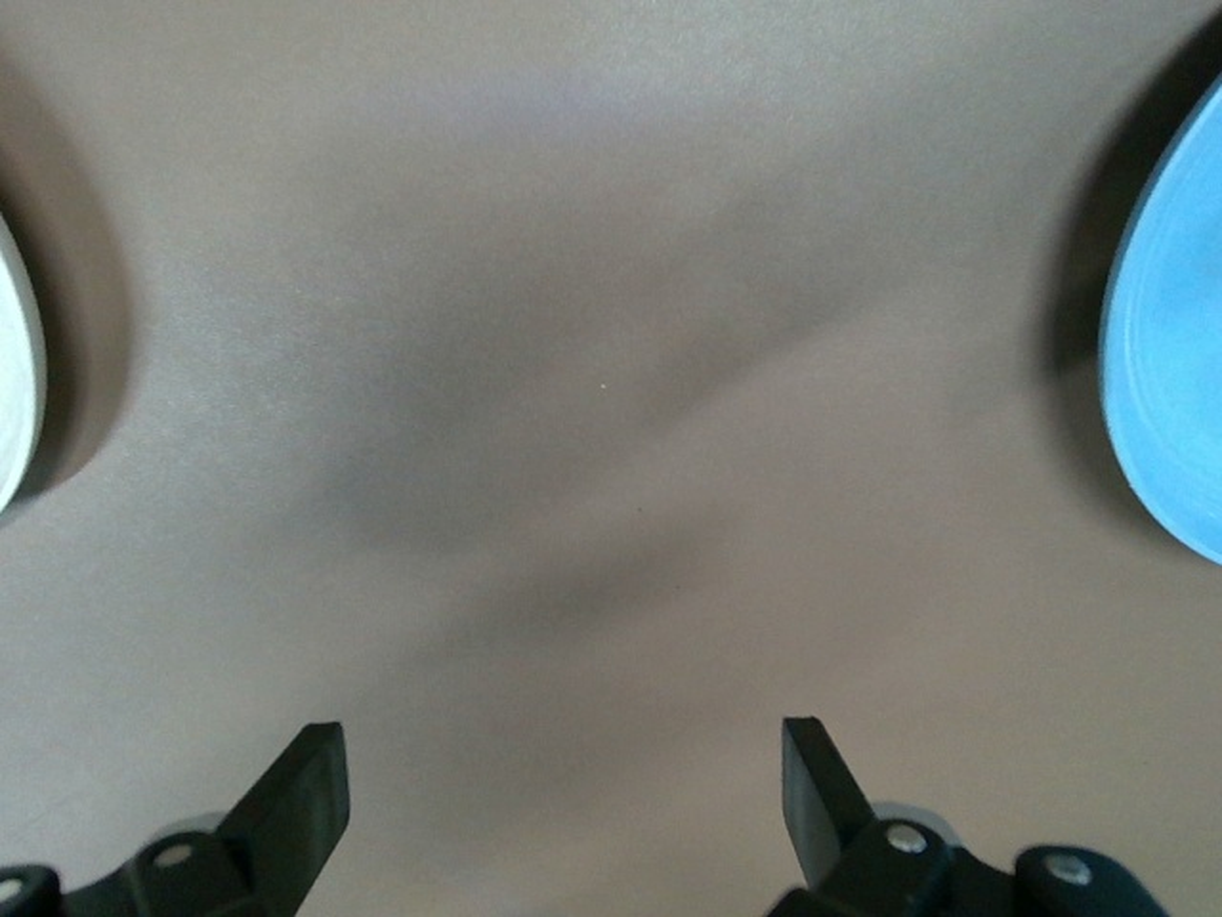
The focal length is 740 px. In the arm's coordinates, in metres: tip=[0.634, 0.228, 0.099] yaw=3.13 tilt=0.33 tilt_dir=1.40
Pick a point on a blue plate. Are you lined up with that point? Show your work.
Blue plate: at (1175, 383)
Where the gripper would land: (597, 509)
Gap right in the picture ≈ 0.175 m
Gap up in the picture ≈ 0.050 m
Picture right, in the arm's axes = (cos(yaw), sin(yaw)) = (cos(3.13), sin(3.13)) = (-1.000, 0.012)
Picture up, in the arm's axes = (-sin(yaw), cos(yaw)) = (-0.012, -1.000)
Move = gap right × picture right + gap up × picture up = 0.175 × (-1.000, 0.012) + 0.050 × (-0.012, -1.000) = (-0.176, -0.048) m
New position = tip + move = (0.634, 0.228) + (-0.176, -0.048) = (0.458, 0.180) m
Distance to move = √((-0.176)² + (-0.048)²) = 0.182 m
Lined up (within 0.02 m)? 0.182 ≥ 0.02, so no
